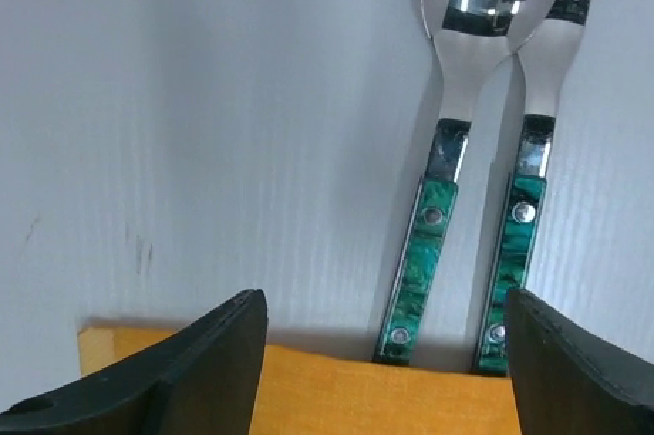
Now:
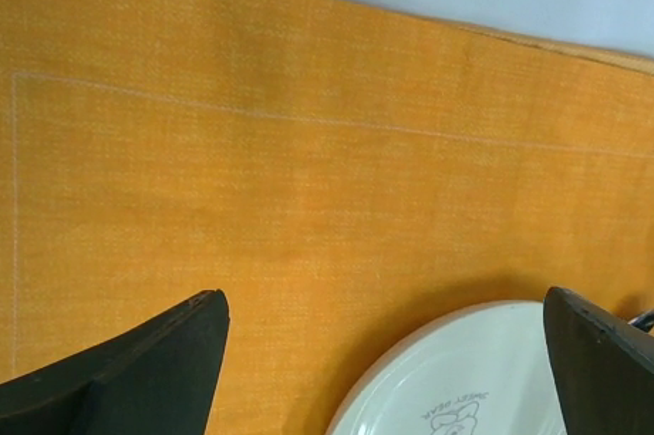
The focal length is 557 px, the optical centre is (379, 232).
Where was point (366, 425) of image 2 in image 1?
out of view
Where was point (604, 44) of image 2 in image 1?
out of view
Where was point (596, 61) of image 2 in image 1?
out of view
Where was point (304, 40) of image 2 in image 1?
[494, 409]
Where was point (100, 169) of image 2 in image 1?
out of view
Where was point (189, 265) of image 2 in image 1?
out of view
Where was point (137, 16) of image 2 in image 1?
[337, 400]
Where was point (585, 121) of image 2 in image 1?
out of view
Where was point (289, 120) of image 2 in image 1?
out of view
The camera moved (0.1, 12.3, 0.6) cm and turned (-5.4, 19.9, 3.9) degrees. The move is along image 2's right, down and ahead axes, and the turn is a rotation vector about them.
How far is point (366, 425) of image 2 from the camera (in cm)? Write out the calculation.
Same point in image 1: out of view, so can't triangulate
Estimated depth ≈ 30.5 cm
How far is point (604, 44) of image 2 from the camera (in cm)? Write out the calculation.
Same point in image 1: out of view, so can't triangulate
Estimated depth ≈ 28.4 cm
